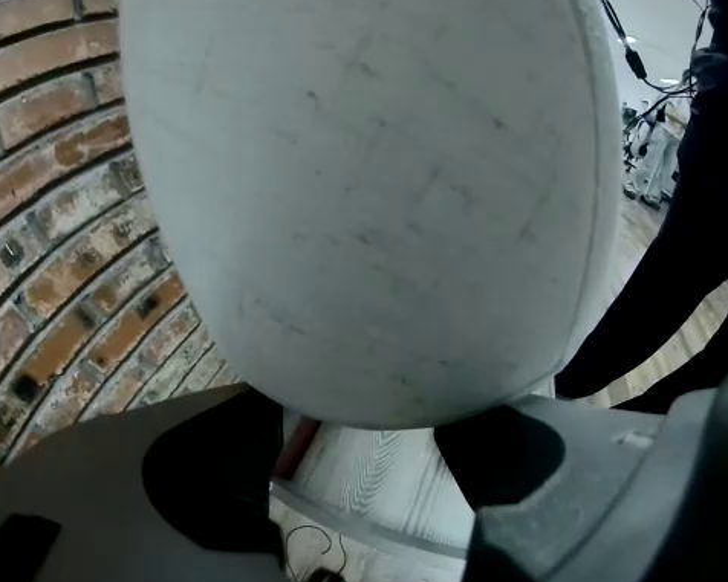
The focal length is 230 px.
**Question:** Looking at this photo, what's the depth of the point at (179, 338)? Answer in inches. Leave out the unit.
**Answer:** 12.9

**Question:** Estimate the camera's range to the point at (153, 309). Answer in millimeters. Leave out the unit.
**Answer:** 277

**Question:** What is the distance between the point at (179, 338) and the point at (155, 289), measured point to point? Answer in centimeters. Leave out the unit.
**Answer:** 9.8

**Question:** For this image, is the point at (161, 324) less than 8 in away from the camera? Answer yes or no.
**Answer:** no

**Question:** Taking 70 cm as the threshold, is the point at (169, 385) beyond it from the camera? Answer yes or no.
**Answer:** no

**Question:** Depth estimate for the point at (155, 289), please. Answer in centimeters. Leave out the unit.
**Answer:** 27.4

